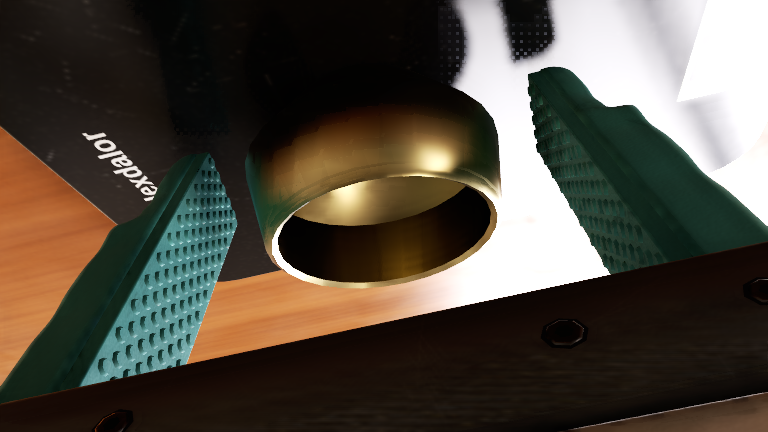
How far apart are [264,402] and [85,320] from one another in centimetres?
6.1

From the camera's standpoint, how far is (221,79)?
0.166 meters

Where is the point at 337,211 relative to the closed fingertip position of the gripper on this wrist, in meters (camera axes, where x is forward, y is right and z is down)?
(0.015, -0.012, 0.017)

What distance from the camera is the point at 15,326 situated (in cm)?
31.3

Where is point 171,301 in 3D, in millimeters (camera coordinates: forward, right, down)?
(139, -45, 18)

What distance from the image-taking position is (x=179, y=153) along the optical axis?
0.189 meters

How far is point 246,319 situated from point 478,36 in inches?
8.96

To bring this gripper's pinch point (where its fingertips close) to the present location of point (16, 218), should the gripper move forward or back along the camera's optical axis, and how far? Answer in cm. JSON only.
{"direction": "forward", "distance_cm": 5.2}

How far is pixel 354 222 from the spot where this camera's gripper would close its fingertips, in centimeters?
2.7

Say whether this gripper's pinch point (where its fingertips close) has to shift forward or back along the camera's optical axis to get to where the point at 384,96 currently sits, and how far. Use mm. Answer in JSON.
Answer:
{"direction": "back", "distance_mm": 39}

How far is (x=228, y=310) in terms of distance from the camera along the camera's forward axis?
333 mm

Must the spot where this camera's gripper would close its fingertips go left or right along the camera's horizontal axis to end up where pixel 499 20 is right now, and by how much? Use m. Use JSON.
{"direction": "right", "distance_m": 0.031}

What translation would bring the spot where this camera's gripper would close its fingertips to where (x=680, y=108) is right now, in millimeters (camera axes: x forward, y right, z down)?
(21, 96, -16)

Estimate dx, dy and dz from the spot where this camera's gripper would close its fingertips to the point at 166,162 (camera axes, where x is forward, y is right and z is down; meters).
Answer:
(0.007, -0.061, 0.002)

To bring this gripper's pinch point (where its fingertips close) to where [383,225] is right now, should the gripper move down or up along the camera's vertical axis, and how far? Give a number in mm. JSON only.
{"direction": "down", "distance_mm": 21}

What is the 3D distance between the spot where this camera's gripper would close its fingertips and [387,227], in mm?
28

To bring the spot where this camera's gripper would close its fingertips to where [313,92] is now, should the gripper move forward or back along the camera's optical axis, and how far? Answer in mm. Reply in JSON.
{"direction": "back", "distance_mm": 34}

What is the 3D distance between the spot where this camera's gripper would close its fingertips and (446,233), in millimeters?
32

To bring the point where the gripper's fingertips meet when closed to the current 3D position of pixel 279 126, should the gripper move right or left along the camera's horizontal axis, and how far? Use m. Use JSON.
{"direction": "left", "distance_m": 0.022}
